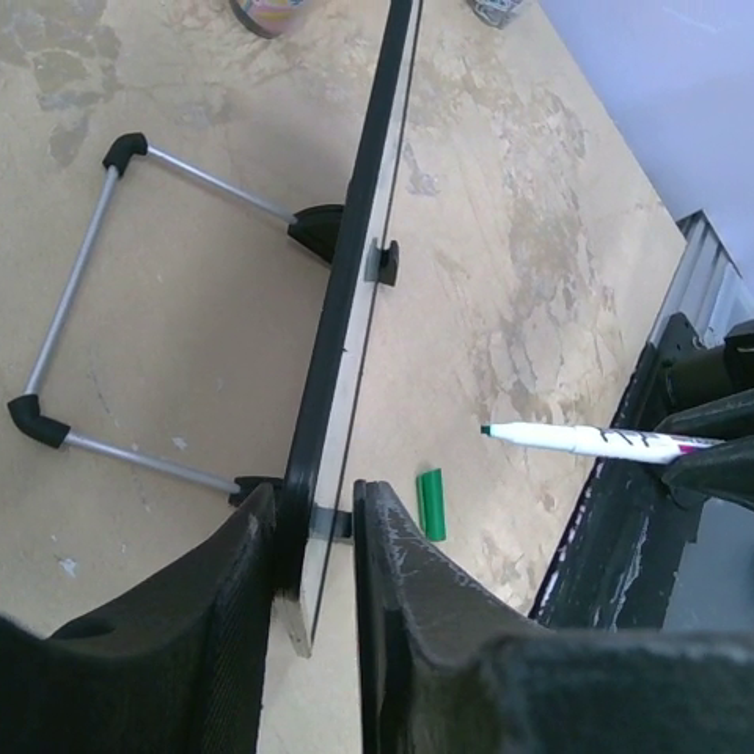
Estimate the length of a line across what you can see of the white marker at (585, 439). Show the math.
Actual size ≈ 7.0 cm
Edge pixels: (481, 427), (688, 452)
Size in the image = sqrt((688 - 481)^2 + (452 - 427)^2) = 209 px
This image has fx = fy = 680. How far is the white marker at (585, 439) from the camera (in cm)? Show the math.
Distance = focal length * actual size / size in the image = 680 * 7.0 / 209 = 22.8 cm
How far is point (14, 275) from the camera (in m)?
0.284
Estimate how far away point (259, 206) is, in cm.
37.8
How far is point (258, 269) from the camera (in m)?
0.366
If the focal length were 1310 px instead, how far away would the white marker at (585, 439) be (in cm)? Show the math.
Distance = focal length * actual size / size in the image = 1310 * 7.0 / 209 = 43.9 cm
